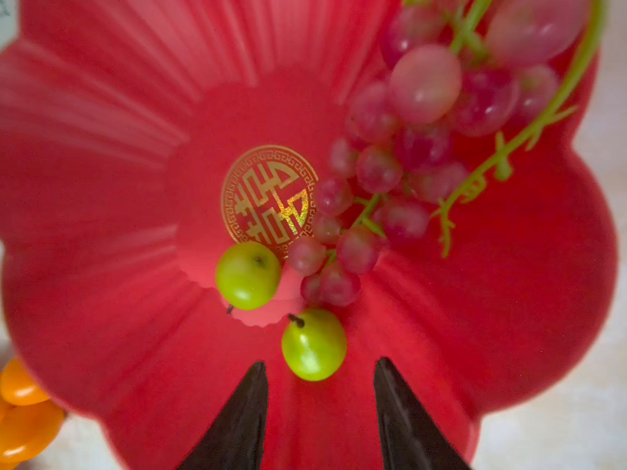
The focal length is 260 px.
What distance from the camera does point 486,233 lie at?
103 millimetres

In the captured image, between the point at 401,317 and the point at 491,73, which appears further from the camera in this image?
the point at 401,317

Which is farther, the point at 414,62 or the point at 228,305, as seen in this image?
the point at 228,305

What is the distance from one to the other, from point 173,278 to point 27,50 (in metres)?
0.117

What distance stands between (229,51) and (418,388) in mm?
174

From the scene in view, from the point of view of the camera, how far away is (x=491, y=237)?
0.334 ft

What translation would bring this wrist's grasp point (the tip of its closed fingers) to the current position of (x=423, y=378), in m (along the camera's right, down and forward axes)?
(0.044, 0.009, 0.014)

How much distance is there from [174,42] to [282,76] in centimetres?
5.4

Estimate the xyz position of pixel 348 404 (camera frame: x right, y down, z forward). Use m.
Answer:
(0.016, 0.074, 0.126)

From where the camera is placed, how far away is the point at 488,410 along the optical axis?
9.0 centimetres

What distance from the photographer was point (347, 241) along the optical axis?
0.110 m

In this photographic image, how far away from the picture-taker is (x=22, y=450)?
17.8cm

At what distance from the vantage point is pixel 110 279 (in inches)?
5.92

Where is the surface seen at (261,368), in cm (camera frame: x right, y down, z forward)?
(-1.7, 4.2, 9.2)

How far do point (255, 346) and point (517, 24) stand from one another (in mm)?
163

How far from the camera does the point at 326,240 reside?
126 mm

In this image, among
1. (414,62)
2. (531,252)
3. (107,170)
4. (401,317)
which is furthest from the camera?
(107,170)

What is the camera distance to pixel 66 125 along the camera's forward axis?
13.2 cm

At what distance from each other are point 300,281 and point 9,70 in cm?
15.8

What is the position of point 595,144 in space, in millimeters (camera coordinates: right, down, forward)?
(129, -39, 115)

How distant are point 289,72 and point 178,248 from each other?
115 mm

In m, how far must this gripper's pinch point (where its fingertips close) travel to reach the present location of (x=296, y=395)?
0.049

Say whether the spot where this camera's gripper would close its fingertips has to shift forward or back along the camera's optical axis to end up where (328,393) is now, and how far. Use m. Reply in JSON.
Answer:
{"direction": "forward", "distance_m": 0.036}

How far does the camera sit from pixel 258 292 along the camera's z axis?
128 mm

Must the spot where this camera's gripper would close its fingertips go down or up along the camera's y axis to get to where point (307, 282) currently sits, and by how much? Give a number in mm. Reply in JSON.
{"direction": "up", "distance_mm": 24}

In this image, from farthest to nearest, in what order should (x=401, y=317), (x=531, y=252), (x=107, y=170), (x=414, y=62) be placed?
(x=107, y=170)
(x=401, y=317)
(x=531, y=252)
(x=414, y=62)

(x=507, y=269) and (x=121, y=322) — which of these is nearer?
(x=507, y=269)
